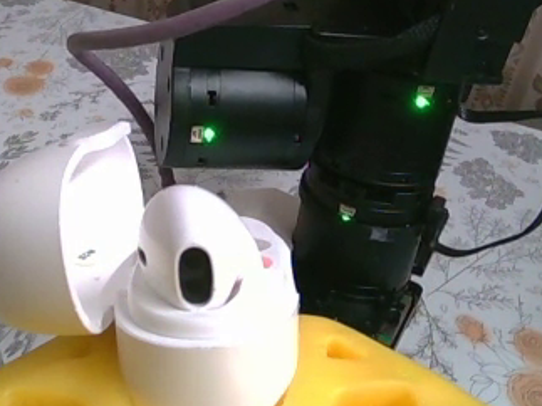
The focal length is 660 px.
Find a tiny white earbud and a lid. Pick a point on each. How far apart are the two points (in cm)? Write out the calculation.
Tiny white earbud: at (198, 254), depth ≈ 6.7 cm
Lid: at (57, 220), depth ≈ 6.5 cm
Offset in the image plane ≈ 1.5 cm
Depth offset = 6.7 - 6.5 = 0.2 cm
Straight-line distance = √(offset in the image plane² + depth offset²) = √(1.5² + 0.2²) = 1.5 cm
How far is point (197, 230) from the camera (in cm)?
6.8
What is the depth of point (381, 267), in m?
0.285
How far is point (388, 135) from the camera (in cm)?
26.0
